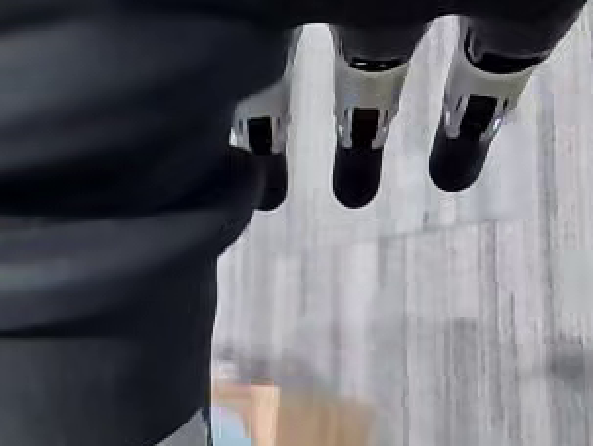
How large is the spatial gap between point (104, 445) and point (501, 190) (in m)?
0.609

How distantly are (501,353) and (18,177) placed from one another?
1.888ft

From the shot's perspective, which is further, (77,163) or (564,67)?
(564,67)

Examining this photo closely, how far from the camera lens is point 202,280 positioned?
0.068m

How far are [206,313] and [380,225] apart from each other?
0.616 meters

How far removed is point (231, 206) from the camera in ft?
0.223

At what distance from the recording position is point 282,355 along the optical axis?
2.231ft

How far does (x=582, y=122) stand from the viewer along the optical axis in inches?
24.27

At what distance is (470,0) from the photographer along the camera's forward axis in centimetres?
7.7

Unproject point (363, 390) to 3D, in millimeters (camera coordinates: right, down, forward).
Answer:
(71, 177, 615)

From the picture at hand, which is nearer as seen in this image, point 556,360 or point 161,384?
point 161,384

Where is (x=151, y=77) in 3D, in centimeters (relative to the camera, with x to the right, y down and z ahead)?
(-1.2, -1.2, 5.3)

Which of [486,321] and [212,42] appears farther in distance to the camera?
[486,321]

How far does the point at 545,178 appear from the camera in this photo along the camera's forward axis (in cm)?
61.2

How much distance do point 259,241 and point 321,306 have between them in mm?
132

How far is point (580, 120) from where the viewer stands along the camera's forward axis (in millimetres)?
617

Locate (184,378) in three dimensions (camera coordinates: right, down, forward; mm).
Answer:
(-14, 19, 71)

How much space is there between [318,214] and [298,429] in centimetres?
29.3

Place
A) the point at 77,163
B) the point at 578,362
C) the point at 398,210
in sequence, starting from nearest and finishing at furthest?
the point at 77,163, the point at 578,362, the point at 398,210

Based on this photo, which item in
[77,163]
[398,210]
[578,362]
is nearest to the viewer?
[77,163]

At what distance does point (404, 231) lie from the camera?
2.173 ft

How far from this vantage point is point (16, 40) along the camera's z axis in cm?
4.8

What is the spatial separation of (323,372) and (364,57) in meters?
0.540
